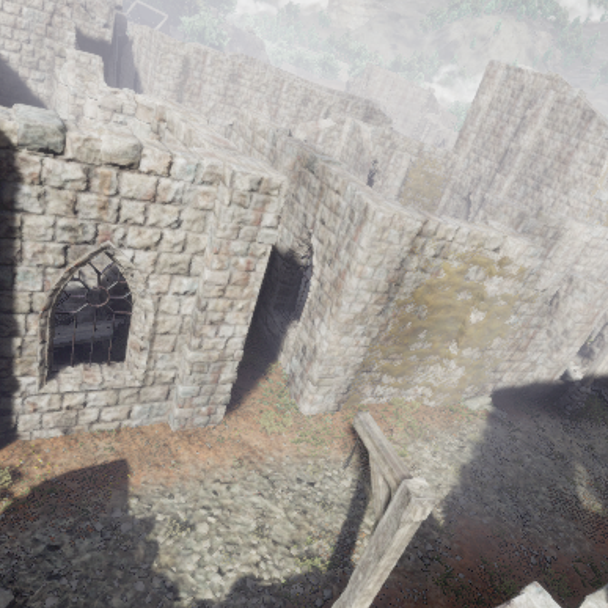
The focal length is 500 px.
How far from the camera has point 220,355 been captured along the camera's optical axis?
11.6 m

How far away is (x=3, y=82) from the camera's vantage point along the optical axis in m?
24.5

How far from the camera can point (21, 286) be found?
9.07 m

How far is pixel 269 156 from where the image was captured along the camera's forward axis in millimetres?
17888

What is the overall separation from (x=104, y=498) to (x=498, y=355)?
13243mm

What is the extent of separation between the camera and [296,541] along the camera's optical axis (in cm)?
996

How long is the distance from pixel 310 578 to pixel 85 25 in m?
42.0

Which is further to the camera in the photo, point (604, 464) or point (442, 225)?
point (604, 464)

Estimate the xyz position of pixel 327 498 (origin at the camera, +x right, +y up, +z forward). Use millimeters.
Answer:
(566, -4598, 11310)

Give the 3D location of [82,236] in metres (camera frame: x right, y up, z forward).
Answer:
(-3.86, 1.12, 9.16)

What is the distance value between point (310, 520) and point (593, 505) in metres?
8.95

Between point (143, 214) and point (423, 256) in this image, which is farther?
point (423, 256)

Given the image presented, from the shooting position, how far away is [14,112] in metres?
8.15

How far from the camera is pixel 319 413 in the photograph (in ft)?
47.1

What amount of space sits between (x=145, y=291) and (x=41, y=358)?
2362 mm

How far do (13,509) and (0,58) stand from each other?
879 inches

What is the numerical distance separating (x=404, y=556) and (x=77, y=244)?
9.02 metres

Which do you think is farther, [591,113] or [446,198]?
[446,198]

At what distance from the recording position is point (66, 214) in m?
8.86

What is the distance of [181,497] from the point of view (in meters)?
10.3

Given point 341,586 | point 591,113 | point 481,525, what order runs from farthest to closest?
point 591,113, point 481,525, point 341,586

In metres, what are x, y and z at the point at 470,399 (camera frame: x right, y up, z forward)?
(5.85, -3.41, 17.10)

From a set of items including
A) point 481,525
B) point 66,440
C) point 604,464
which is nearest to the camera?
point 66,440
